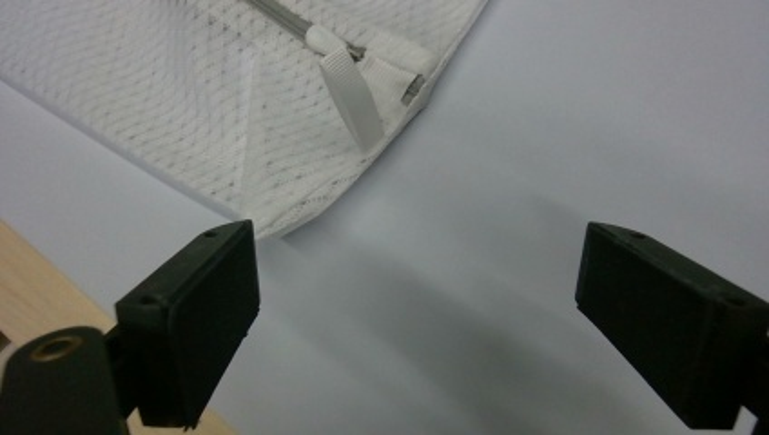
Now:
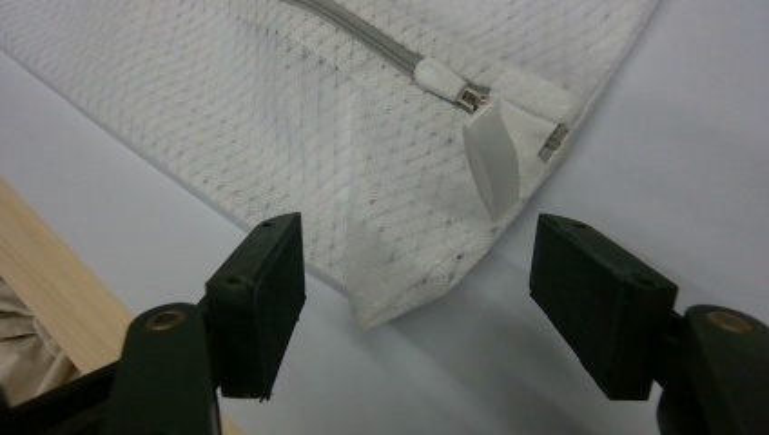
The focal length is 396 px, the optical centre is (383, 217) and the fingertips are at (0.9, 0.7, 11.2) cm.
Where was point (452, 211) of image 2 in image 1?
[331, 147]
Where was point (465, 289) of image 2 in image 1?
[343, 220]
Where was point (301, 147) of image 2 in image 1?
[207, 102]
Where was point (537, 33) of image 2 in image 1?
[406, 4]
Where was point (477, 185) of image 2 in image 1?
[346, 124]
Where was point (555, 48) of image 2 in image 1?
[419, 15]
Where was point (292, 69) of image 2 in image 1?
[199, 34]
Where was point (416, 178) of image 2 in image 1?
[303, 123]
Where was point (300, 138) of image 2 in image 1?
[206, 94]
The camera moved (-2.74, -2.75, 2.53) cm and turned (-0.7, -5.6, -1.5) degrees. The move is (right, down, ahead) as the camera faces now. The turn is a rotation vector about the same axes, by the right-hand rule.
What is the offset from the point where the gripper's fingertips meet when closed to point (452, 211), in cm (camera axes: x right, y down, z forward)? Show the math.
Match in image 1: (331, 147)
Lens distortion: small
Without the rotation = (331, 147) rotated by (0.7, 5.6, 1.5) degrees = (372, 142)
Disparity in x = 372 - 452 = -80 px
Pixels from centre = 372 - 383 = -11 px
Depth = (focal length × move right - pixels from centre × move ahead) / disparity = (396 × (-2.74) - (-11) × 2.53) / (-80) = (-1085.04 - (-27.83)) / (-80) = -1057.21 / (-80) = 13.2 cm
Right of the camera = (x - centre x) × depth / focal length = (452 - 383) × 13.2 / 396 = 2.3 cm
Down from the camera = (y - centre y) × depth / focal length = (211 - 217) × 13.2 / 396 = -0.2 cm
Offset = (right, down, depth) - fingertips = (2.3, -0.2, 13.2) - (0.9, 0.7, 11.2) = (1.4, -0.9, 2.0) cm
Between the fingers? no
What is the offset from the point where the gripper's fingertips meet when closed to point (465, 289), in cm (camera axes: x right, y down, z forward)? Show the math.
Match in image 1: (343, 220)
Lens distortion: small
Without the rotation = (343, 220) rotated by (0.7, 5.6, 1.5) degrees = (382, 215)
Disparity in x = 382 - 465 = -83 px
Pixels from centre = 382 - 383 = -1 px
Depth = (focal length × move right - pixels from centre × move ahead) / disparity = (396 × (-2.74) - (-1) × 2.53) / (-83) = (-1085.04 - (-2.53)) / (-83) = -1082.51 / (-83) = 13.0 cm
Right of the camera = (x - centre x) × depth / focal length = (465 - 383) × 13.0 / 396 = 2.7 cm
Down from the camera = (y - centre y) × depth / focal length = (289 - 217) × 13.0 / 396 = 2.4 cm
Offset = (right, down, depth) - fingertips = (2.7, 2.4, 13.0) - (0.9, 0.7, 11.2) = (1.8, 1.7, 1.8) cm
Between the fingers? no
